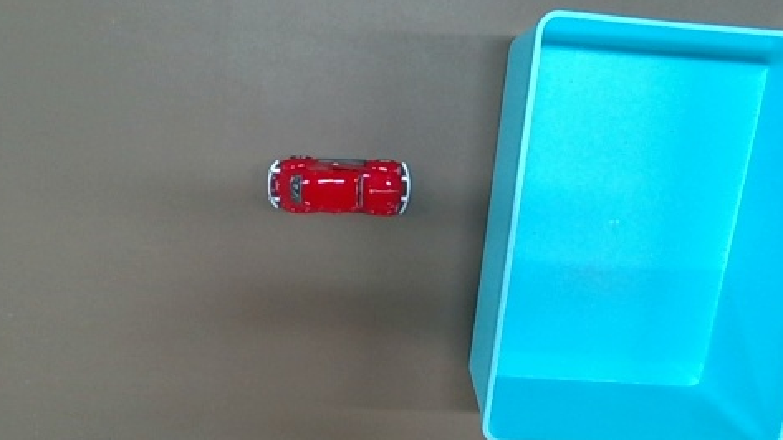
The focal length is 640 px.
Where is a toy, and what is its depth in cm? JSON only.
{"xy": [336, 184], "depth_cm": 49.4}
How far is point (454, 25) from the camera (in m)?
0.511
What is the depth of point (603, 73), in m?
0.511
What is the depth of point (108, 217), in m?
0.541
